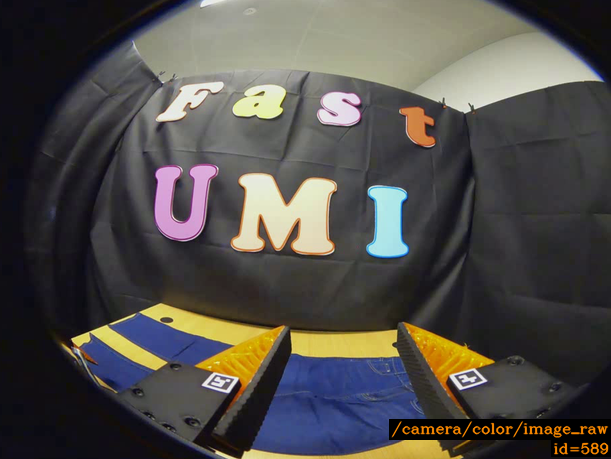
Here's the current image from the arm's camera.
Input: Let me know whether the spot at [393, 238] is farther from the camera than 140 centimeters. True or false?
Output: False.
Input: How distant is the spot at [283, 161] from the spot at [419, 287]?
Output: ~76.9 centimeters.
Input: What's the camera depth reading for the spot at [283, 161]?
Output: ~75.7 centimeters.
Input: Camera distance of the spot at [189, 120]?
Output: ~72.2 centimeters.
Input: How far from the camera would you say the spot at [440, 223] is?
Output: ~74.5 centimeters.
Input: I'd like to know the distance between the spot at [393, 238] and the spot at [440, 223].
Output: ~23.7 centimeters.
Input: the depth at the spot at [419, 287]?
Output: ~73.4 centimeters.
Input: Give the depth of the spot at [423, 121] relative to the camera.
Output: ~83.1 centimeters.
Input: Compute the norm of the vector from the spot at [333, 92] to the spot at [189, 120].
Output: ~68.1 centimeters.
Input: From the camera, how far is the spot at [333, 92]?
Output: ~81.6 centimeters.
